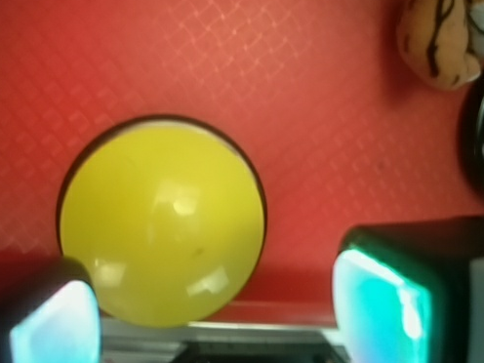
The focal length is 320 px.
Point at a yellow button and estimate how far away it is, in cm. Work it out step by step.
Position in the image: (163, 206)
Opposite edges: (109, 141), (222, 306)
Size in pixels = √((222 − 109)² + (306 − 141)²) = 200 px
Actual size ≈ 6.9 cm
Depth = focal length × actual size ÷ size in pixels = 320 × 6.9 ÷ 200 = 11.0 cm
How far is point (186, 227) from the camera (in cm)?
10.7
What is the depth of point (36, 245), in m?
0.14
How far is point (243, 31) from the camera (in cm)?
13.9
